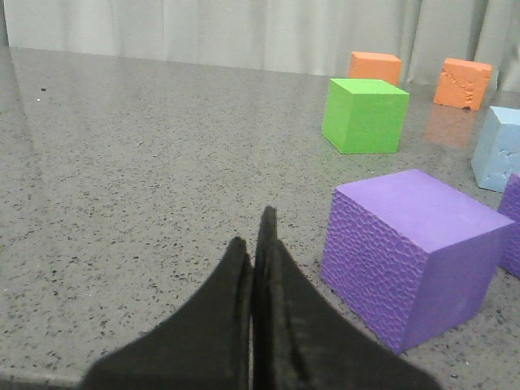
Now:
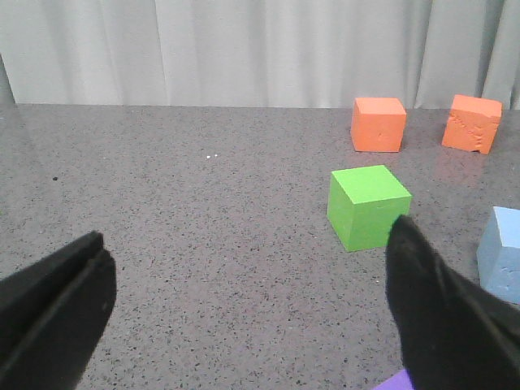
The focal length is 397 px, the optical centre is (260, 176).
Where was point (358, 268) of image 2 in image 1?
[353, 163]
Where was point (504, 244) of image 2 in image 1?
[502, 122]
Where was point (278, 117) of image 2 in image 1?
[273, 76]
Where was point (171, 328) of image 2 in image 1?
[156, 184]
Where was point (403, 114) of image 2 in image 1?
[397, 61]
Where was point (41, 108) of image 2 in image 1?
[34, 52]
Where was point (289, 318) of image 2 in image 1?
[281, 187]
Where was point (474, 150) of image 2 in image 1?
[464, 107]
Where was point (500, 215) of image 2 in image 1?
[496, 110]
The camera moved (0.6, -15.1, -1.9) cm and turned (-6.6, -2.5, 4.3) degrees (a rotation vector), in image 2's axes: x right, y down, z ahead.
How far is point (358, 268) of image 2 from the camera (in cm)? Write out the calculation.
In image 1: (353, 163)
Lens distortion: small
Corrected for the turn = (353, 163) rotated by (6.6, 2.5, -4.3) degrees = (370, 109)
Disparity in y = 109 - 268 = -159 px
Pixels from centre = 109 - 176 = -67 px
Depth = (focal length * move down - pixels from centre * move ahead) / disparity = (397 * (-15.1) - (-67) * (-1.9)) / (-159) = (-5994.7 - 127.3) / (-159) = -6122 / (-159) = 38.5 cm
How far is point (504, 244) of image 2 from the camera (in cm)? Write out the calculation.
In image 1: (502, 122)
Lens distortion: small
Corrected for the turn = (502, 122) rotated by (6.6, 2.5, -4.3) degrees = (526, 52)
Disparity in y = 52 - 244 = -192 px
Pixels from centre = 52 - 176 = -124 px
Depth = (focal length * move down - pixels from centre * move ahead) / disparity = (397 * (-15.1) - (-124) * (-1.9)) / (-192) = (-5994.7 - 235.6) / (-192) = -6230.3 / (-192) = 32.4 cm
